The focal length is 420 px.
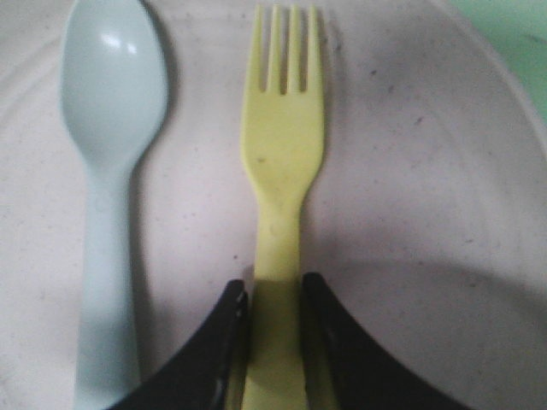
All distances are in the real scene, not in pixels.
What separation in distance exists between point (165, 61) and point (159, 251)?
59mm

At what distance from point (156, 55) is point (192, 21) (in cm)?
1.7

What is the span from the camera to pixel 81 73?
124mm

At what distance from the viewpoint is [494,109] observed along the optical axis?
131 millimetres

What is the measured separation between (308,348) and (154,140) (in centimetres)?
7.7

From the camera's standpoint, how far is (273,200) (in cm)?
12.0

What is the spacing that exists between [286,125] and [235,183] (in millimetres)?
24

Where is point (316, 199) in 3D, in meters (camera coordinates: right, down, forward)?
(0.014, 0.001, 0.129)

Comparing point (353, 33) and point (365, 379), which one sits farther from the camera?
point (353, 33)

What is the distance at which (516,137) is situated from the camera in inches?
5.16

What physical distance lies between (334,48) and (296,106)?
2.3 cm

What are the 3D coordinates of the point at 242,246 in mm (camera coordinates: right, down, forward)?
(-9, 16, 130)

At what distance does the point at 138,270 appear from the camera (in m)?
0.130

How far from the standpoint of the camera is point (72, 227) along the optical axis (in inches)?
5.11

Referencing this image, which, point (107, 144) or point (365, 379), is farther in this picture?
point (107, 144)

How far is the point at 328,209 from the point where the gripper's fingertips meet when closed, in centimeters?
3.4

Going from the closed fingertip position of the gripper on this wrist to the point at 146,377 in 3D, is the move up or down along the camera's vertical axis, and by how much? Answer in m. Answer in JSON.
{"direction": "down", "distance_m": 0.023}

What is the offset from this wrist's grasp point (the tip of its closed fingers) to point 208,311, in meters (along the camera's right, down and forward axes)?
(-0.022, 0.004, 0.013)

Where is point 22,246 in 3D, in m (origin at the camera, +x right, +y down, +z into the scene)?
(-0.076, 0.016, 0.130)

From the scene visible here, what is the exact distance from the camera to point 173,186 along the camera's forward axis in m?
0.131

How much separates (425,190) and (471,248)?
2.2 cm

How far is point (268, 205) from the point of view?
0.119 m

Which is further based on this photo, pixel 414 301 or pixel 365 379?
pixel 414 301

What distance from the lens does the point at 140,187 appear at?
0.431ft

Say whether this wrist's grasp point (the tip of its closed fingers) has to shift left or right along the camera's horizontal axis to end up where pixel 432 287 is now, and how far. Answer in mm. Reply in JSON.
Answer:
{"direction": "right", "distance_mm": 47}
